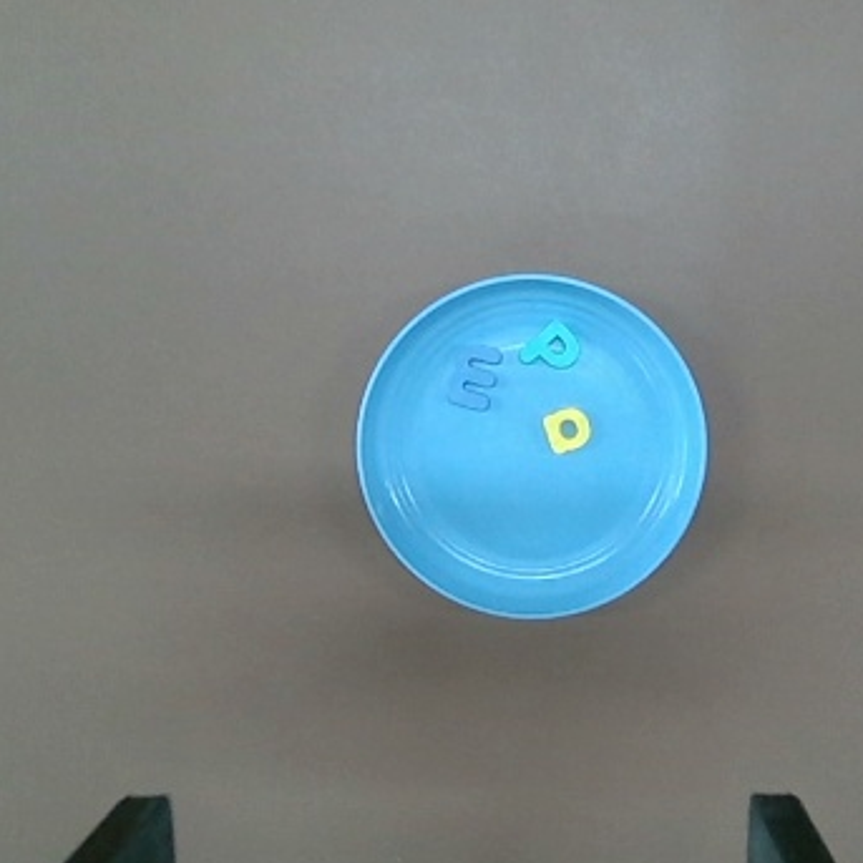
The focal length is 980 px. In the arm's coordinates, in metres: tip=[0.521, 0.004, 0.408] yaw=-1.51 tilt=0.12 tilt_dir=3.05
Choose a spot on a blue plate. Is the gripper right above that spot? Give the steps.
Blue plate: pixel (532, 436)
Where the gripper would land: (521, 412)
Offset right in the picture ≈ 0.006 m
Offset up in the picture ≈ -0.013 m
Picture right, in the arm's axes = (cos(yaw), sin(yaw)) = (cos(-1.51), sin(-1.51)) = (0.061, -0.998)
Picture up, in the arm's axes = (-sin(yaw), cos(yaw)) = (0.998, 0.061)
Move = offset right × picture right + offset up × picture up = 0.006 × (0.061, -0.998) + (-0.013) × (0.998, 0.061) = (-0.013, -0.007) m
New position = tip + move = (0.521, 0.004) + (-0.013, -0.007) = (0.508, -0.003) m
Distance to move = √((-0.013)² + (-0.007)²) = 0.015 m
Lined up (within 0.02 m)? 0.015 < 0.02, so yes
